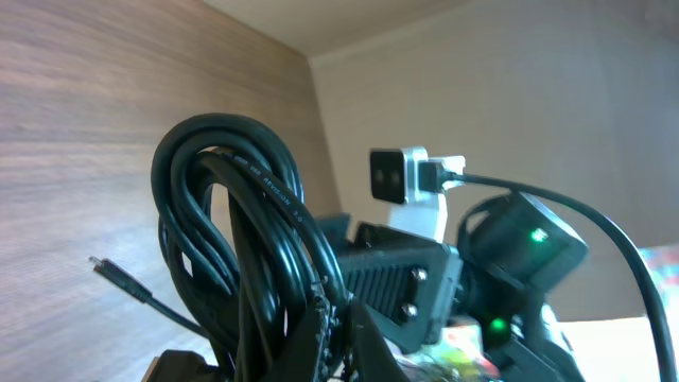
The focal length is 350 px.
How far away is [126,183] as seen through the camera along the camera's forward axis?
38.2 cm

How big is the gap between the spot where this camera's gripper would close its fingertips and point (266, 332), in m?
0.021

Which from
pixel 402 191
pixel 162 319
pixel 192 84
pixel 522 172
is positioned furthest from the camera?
pixel 522 172

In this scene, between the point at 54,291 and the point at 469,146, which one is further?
the point at 469,146

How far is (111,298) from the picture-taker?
34.5 centimetres

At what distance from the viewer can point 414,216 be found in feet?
0.839

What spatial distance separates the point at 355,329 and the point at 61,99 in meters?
0.400

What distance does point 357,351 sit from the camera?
6.4 cm

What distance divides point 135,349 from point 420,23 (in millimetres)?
831

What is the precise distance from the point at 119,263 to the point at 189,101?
0.810ft

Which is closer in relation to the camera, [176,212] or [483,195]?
[176,212]

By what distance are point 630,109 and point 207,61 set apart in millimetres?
836

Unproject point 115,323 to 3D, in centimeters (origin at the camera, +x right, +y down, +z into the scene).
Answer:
(-22.7, 13.2, 34.3)

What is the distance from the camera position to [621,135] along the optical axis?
723mm

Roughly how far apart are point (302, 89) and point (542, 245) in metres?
0.710

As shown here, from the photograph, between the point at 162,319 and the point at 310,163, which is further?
the point at 310,163

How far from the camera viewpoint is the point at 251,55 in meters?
0.667

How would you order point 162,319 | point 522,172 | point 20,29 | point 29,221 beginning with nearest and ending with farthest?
1. point 29,221
2. point 20,29
3. point 162,319
4. point 522,172

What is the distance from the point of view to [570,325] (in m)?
0.813

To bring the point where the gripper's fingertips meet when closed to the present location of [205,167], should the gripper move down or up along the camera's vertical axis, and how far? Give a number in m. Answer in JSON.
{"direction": "up", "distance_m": 0.041}

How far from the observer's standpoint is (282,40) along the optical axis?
780 mm

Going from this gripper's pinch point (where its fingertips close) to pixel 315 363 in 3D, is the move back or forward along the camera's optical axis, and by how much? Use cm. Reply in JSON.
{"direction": "back", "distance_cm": 3.5}

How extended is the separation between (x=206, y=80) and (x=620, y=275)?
3.088 feet

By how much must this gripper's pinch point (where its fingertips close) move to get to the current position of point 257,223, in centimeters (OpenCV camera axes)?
(-2.3, -2.5, 0.5)

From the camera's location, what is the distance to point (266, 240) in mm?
100

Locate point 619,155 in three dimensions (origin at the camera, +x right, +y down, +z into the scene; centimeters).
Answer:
(59.8, -7.8, 72.9)

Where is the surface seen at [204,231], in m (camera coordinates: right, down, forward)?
(-0.043, 0.013, 0.109)
